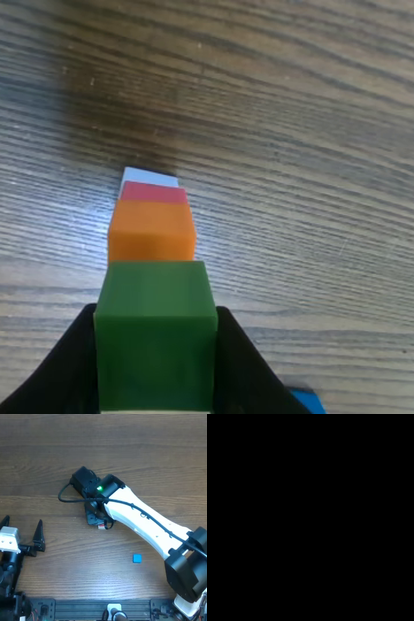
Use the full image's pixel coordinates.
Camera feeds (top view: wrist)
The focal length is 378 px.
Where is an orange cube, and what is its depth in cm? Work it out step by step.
Position in the image: (152, 234)
Endpoints: (109, 230), (195, 230)
Span in the image = 195 - 109 = 86 px
True span ≈ 2.7 cm
Distance = focal length * true span / span in the image = 378 * 2.7 / 86 = 11.9 cm
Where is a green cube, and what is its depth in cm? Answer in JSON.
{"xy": [155, 310], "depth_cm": 8.5}
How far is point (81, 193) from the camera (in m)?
0.185
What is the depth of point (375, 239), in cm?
19.6
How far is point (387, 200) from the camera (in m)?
0.188
